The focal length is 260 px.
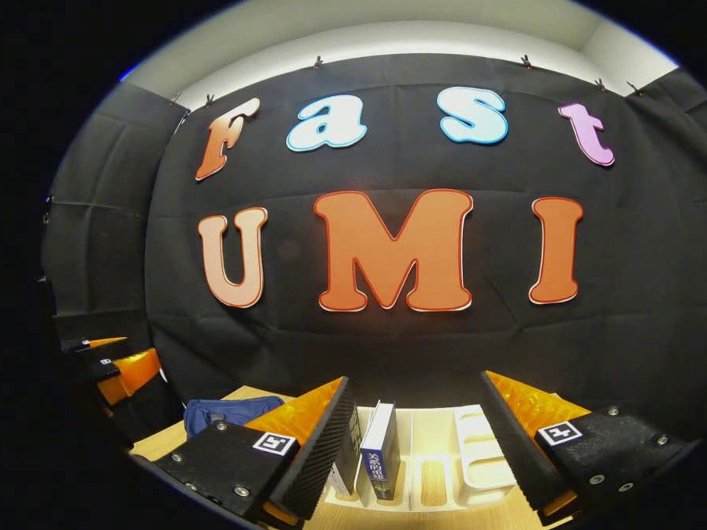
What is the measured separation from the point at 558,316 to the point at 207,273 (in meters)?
0.985

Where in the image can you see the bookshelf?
(486, 460)

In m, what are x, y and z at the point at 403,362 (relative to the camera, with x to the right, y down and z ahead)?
(0.116, 0.278, 0.580)

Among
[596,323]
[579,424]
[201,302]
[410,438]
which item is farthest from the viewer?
[201,302]

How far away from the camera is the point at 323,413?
10.1 cm

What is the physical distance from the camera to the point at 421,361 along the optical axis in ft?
1.864

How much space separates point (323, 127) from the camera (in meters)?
0.575

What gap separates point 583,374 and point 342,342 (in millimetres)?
753

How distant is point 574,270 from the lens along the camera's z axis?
450 mm

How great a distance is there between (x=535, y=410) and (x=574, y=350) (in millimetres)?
688

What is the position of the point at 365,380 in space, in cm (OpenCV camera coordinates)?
(2.0, 35.4, 61.9)

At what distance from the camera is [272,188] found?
60.0 cm

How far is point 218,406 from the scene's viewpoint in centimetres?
48.6

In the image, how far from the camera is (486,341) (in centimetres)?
52.0

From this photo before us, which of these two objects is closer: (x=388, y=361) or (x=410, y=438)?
(x=410, y=438)

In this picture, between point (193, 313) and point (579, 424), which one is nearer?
point (579, 424)

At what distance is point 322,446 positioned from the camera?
7.8cm

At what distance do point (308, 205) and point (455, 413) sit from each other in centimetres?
59.0
